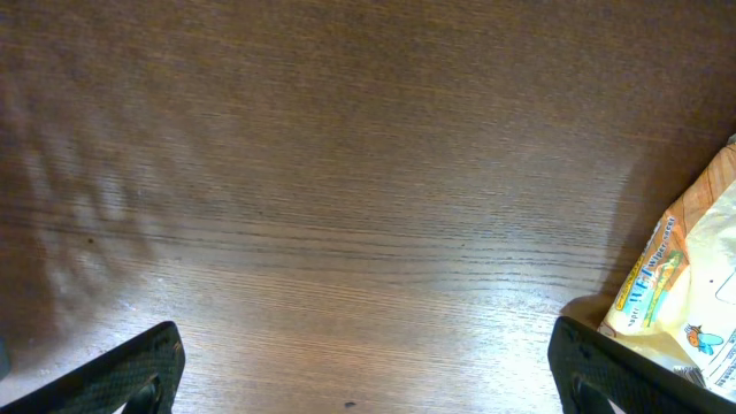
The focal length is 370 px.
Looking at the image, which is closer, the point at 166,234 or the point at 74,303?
the point at 166,234

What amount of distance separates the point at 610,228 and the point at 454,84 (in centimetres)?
12.3

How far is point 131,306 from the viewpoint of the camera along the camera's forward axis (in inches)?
9.59

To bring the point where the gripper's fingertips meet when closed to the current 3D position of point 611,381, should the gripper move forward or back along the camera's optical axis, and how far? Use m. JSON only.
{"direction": "back", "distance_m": 0.022}

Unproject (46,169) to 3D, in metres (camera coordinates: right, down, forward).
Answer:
(-0.177, -0.021, 0.203)

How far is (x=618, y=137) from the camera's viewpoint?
0.187m

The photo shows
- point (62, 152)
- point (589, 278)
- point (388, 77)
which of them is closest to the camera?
point (388, 77)

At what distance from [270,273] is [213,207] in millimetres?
52

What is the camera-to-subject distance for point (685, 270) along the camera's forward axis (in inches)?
8.02

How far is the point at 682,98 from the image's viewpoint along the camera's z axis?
7.02 inches

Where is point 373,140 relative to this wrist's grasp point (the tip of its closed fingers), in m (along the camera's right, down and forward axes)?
(0.003, -0.068, 0.097)

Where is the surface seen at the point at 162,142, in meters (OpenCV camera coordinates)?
(-0.108, -0.035, 0.195)

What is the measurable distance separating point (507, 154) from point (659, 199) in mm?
90

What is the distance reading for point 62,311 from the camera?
0.811ft

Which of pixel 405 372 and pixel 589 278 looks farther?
pixel 405 372

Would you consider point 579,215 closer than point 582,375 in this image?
No

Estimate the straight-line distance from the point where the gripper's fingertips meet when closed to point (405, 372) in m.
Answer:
0.189

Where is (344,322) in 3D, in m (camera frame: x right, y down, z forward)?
(-0.016, 0.075, 0.245)

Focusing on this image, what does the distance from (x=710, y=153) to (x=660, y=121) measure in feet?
0.113

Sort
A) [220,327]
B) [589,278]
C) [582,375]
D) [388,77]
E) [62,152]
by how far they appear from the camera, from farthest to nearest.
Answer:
[220,327] → [589,278] → [62,152] → [388,77] → [582,375]

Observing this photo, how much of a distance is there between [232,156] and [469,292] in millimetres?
160

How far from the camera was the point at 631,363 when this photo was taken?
0.226 ft

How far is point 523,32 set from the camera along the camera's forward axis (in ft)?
0.552

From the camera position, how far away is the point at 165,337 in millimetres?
87

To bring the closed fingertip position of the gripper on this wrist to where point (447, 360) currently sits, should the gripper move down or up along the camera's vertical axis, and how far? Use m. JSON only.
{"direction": "down", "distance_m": 0.072}

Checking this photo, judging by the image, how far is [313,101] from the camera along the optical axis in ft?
0.604

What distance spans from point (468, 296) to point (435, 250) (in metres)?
0.041
